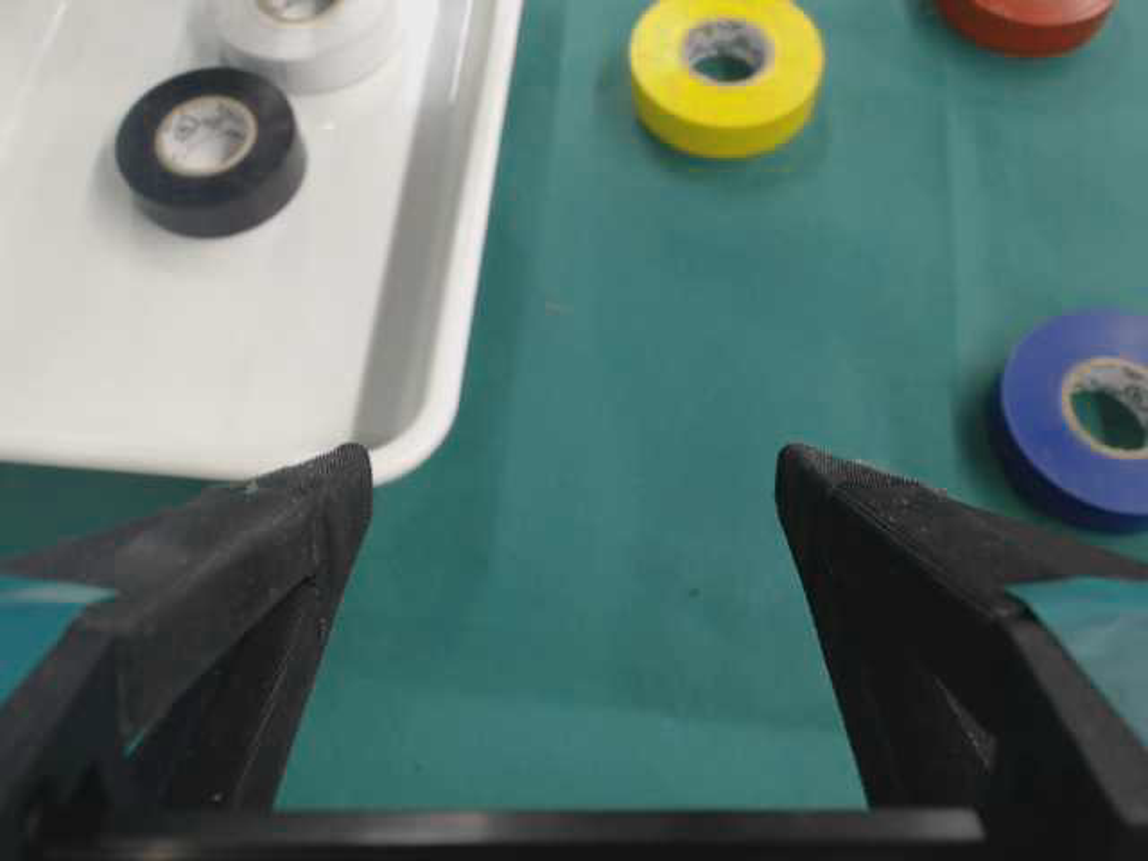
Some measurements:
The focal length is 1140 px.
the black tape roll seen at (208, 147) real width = 0.064 meters
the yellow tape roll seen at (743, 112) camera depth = 0.430 meters
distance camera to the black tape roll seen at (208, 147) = 0.437 meters
